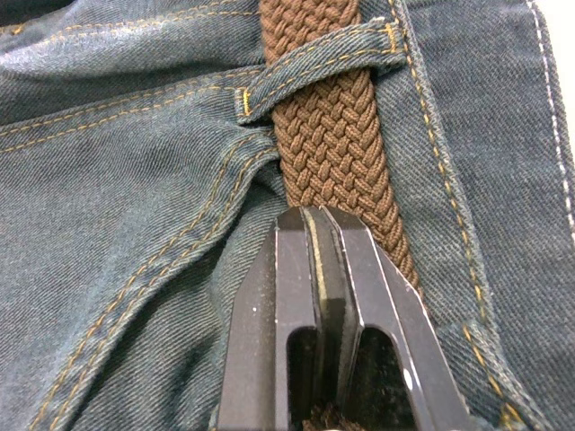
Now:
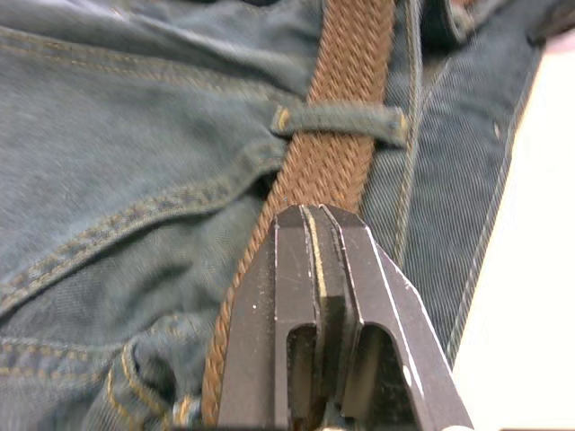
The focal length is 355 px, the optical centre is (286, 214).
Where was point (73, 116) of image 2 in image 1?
[7, 218]
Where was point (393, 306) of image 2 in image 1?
on the gripper
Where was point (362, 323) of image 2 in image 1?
on the gripper
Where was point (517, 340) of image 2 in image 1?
out of view
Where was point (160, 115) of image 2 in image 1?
[103, 170]
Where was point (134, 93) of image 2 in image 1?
[63, 159]
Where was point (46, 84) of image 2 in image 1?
out of view
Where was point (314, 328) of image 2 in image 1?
on the gripper
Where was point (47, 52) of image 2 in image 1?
out of view
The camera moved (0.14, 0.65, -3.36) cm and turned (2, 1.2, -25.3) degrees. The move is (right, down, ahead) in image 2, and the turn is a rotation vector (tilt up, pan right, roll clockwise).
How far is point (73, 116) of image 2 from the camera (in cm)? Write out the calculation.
In image 1: (7, 218)
Lens distortion: small
With the camera's turn undone = (7, 218) rotated by (-2, -1.2, 25.3) degrees = (19, 107)
Shift in x = 19 − 73 = -54 px
Pixels from centre = 19 − 286 = -267 px
Depth = (focal length × move right − pixels from centre × move ahead) / shift = (355 × 0.14 − (-267) × (-3.36)) / (-54) = (49.7 − 897.12) / (-54) = -847.42 / (-54) = 15.7 cm
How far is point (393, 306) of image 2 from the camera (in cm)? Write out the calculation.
In image 1: it moves with the camera, so can't triangulate
Depth ≈ 5.8 cm
